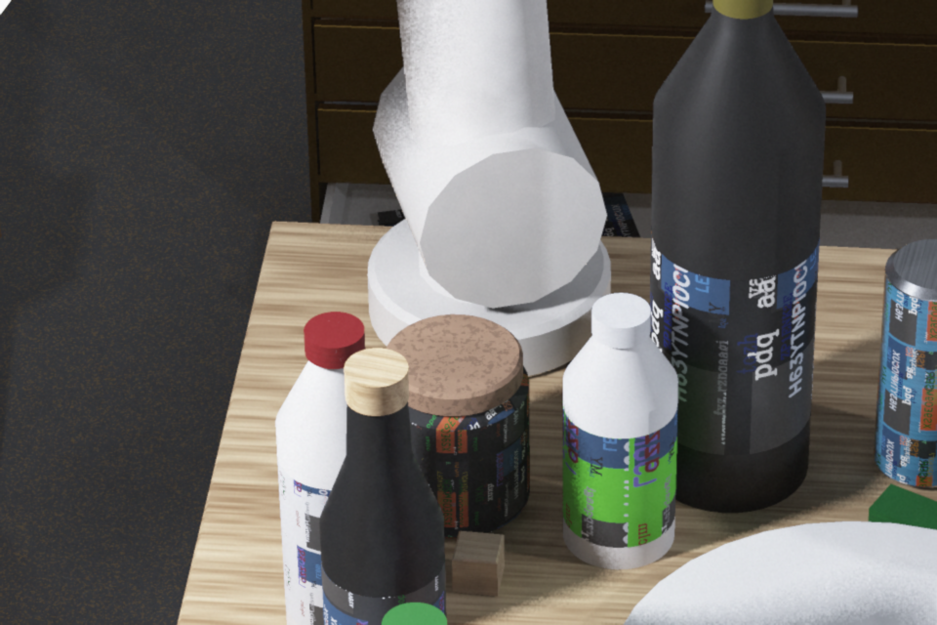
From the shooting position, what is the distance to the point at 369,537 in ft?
6.039

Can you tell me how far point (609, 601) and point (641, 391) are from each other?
0.119m

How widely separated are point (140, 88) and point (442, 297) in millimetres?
1949

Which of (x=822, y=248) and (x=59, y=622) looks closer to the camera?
(x=822, y=248)

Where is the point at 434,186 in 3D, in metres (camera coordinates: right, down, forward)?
(-0.018, -0.069, 2.109)

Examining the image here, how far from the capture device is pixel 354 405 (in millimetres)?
1812

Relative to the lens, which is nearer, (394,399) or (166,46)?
(394,399)

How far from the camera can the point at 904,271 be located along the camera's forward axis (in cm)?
203.1

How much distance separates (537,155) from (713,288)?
15.7cm

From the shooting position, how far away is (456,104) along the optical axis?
2099 mm

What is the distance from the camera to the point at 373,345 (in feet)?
7.244

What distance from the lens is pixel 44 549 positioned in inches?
137.46

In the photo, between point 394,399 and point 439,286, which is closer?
point 394,399

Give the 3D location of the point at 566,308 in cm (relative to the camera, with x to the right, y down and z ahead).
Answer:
(5.5, -0.2, 217.5)

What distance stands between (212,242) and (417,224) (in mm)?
1758

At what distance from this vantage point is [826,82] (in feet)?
11.978

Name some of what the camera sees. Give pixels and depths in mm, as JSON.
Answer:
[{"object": "block", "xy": [904, 509], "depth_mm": 2065}]

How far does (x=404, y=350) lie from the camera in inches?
80.36
